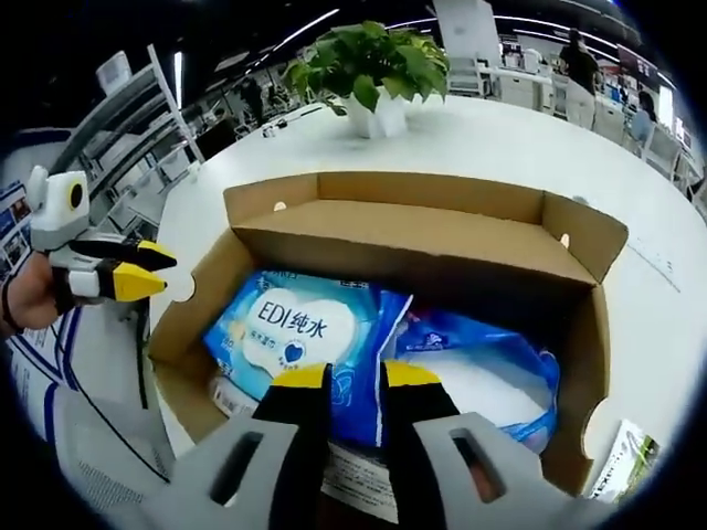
Could you estimate how far the spot at pixel column 479, row 162 is from the camera? No need to be exact. Use a full sentence.
From the lens, the spot at pixel column 479, row 162 is about 0.33 m away.
how far is it the wipes pack located at column 289, row 327 to the spot at pixel column 551, row 282
No need to be exact. Use a full sentence.
The real-world distance between the wipes pack located at column 289, row 327 and the spot at pixel column 551, row 282 is approximately 0.18 m.
How far is the wipes pack located at column 289, row 327 from me, looking through this camera? No need to be exact. Use a full sentence.
The wipes pack located at column 289, row 327 appears at a camera distance of 0.17 m.
In terms of depth, which comes first from the camera: the plant located at column 370, row 67 or the spot at pixel column 254, row 239? Use a full sentence.
Between the spot at pixel column 254, row 239 and the plant located at column 370, row 67, the nearer to the camera turns out to be the spot at pixel column 254, row 239.
If I'm looking through this camera, how far away is the spot at pixel column 265, row 384? No need to be exact. Use a full sentence.
The spot at pixel column 265, row 384 has a depth from the camera of 0.15 m.
The spot at pixel column 551, row 282 and the spot at pixel column 207, row 405: how much farther off is the second one? No need to be exact. Use a full sentence.
The camera's distance to the spot at pixel column 207, row 405 is greater than its distance to the spot at pixel column 551, row 282 by 0.05 m.
